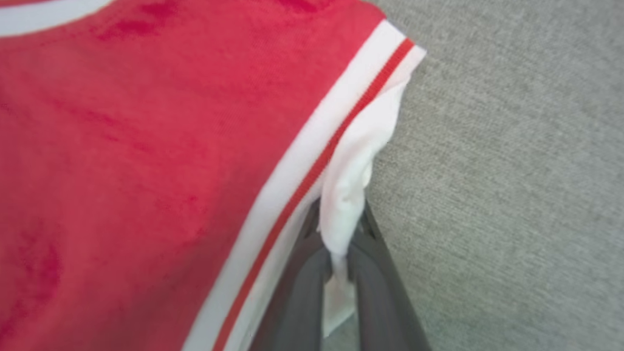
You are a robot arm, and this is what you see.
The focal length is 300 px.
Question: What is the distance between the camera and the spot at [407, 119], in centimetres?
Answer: roughly 9.4 centimetres

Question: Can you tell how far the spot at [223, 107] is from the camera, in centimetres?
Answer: roughly 9.3 centimetres

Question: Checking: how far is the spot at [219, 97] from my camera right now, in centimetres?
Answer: roughly 9.3 centimetres

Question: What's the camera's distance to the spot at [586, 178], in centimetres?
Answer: roughly 9.2 centimetres

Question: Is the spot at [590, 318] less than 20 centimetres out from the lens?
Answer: yes

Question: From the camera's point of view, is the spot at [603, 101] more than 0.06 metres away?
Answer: yes

